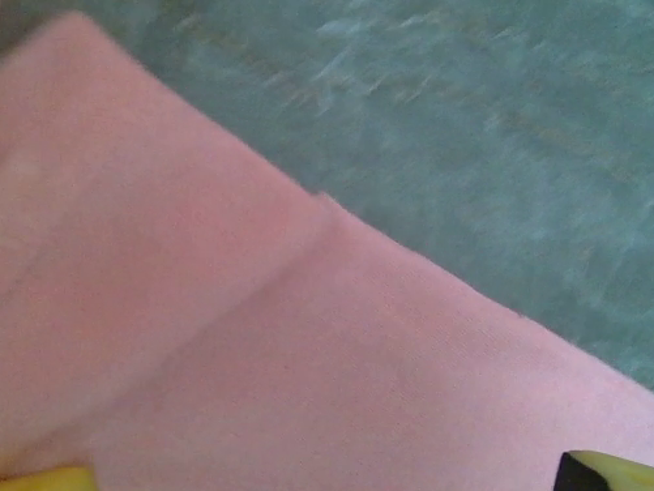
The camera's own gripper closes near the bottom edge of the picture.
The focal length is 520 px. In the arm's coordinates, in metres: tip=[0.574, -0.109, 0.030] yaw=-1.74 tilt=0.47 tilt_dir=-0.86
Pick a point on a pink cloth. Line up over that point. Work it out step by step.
Pink cloth: pixel (308, 418)
Where the gripper would land: (305, 455)
Gap right in the picture ≈ 0.001 m
Gap up in the picture ≈ 0.007 m
Picture right, in the arm's axes = (cos(yaw), sin(yaw)) = (cos(-1.74), sin(-1.74)) = (-0.168, -0.986)
Picture up, in the arm's axes = (-sin(yaw), cos(yaw)) = (0.986, -0.168)
Move = gap right * picture right + gap up * picture up = 0.001 * (-0.168, -0.986) + 0.007 * (0.986, -0.168) = (0.007, -0.002) m
Goal = tip + move = (0.574, -0.109) + (0.007, -0.002) = (0.581, -0.111) m
Length of the move = sqrt(0.007^2 + (-0.002)^2) = 0.007 m
Lined up to begin with (within 0.02 m)? 0.007 < 0.02, so yes
